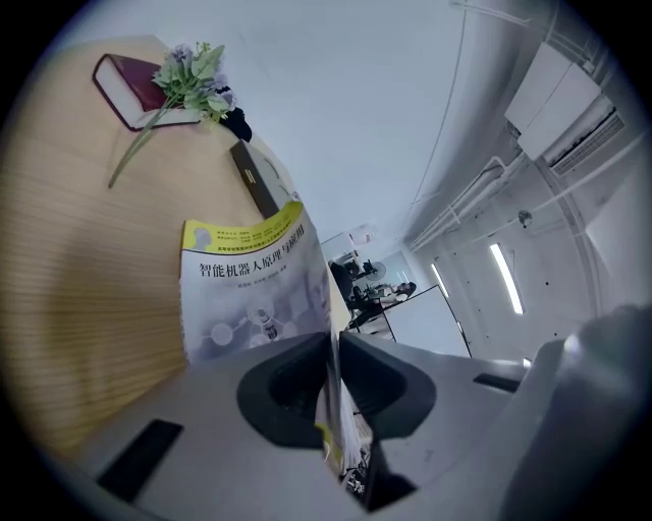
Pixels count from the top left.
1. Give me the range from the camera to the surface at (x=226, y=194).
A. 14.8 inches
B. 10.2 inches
B.
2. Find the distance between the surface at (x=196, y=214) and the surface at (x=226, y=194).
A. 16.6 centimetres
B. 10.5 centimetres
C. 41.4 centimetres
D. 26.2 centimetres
B.
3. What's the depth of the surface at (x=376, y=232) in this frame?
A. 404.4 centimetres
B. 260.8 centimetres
B.
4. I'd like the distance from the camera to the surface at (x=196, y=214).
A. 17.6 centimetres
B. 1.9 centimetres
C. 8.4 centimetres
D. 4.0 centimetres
A.
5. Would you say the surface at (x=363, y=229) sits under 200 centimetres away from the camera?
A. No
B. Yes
A.
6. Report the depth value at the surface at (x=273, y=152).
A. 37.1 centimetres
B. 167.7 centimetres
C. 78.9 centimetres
C.
